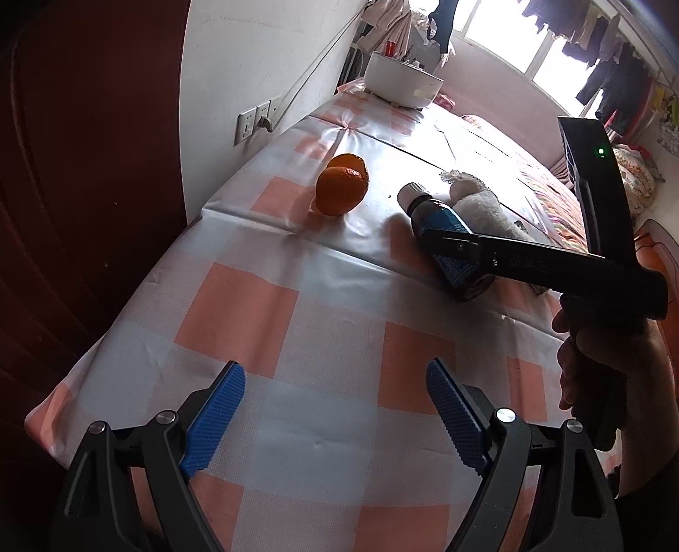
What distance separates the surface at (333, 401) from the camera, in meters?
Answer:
0.125 meters
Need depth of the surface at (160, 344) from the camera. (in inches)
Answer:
4.4 inches
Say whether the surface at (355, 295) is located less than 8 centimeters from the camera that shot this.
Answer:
nope
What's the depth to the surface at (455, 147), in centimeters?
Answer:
49.0 centimeters
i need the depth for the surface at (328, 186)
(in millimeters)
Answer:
190 millimeters
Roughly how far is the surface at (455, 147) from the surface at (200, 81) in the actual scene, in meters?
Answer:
0.514 meters
